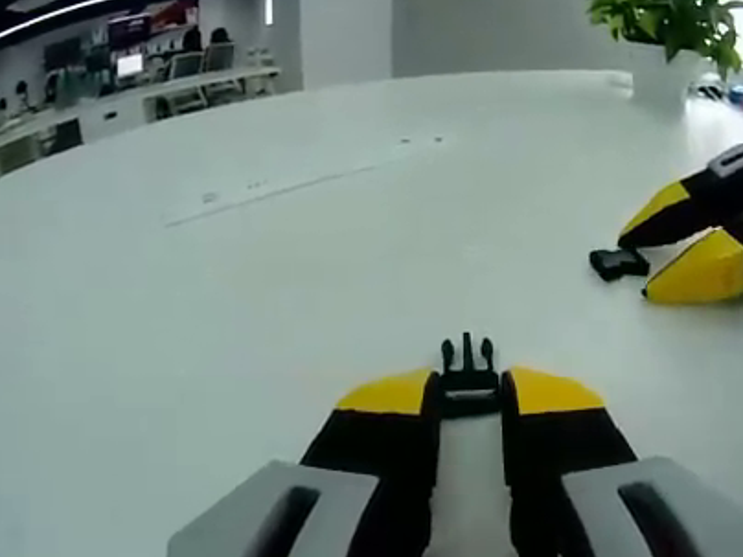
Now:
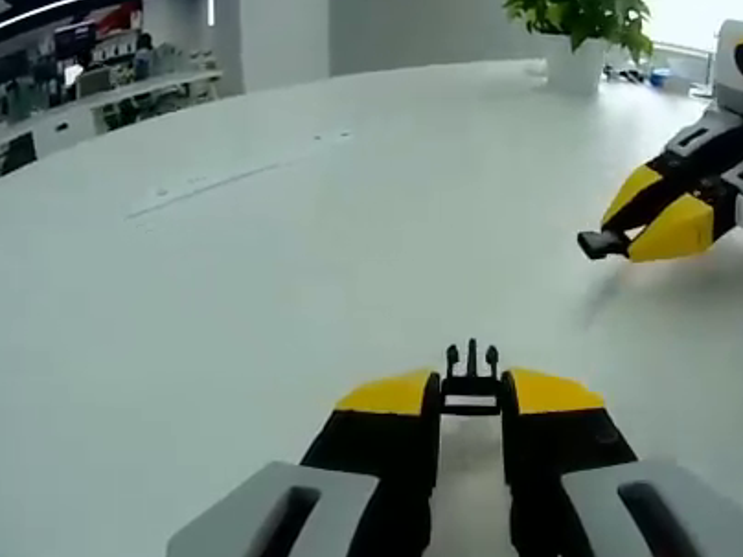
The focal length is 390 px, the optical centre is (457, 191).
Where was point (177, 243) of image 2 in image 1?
[221, 276]
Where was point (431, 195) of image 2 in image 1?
[563, 227]
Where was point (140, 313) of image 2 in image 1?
[165, 386]
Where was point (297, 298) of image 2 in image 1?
hidden
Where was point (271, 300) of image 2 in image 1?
hidden
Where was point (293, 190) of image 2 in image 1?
[379, 209]
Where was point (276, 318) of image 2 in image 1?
hidden
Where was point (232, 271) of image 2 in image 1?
[303, 331]
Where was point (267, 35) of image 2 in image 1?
[328, 35]
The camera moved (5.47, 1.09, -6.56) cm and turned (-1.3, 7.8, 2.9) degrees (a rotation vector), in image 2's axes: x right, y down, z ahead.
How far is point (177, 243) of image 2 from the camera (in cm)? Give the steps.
Match in image 1: (221, 276)
Lens distortion: too large to triangulate
Estimated depth: about 22.4 cm
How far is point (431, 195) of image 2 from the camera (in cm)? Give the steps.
Match in image 1: (563, 227)
Lens distortion: small
Corrected for the turn = (563, 227) rotated by (1.3, -7.8, -2.9) degrees = (509, 213)
Parallax in x = 509 - 431 = 78 px
Pixels from centre = 509 - 457 = 52 px
Depth = (focal length * move right - pixels from centre * move ahead) / parallax = (390 * 5.47 - 52 * (-6.56)) / 78 = (2133.3 - (-341.12)) / 78 = 2474.42 / 78 = 31.7 cm
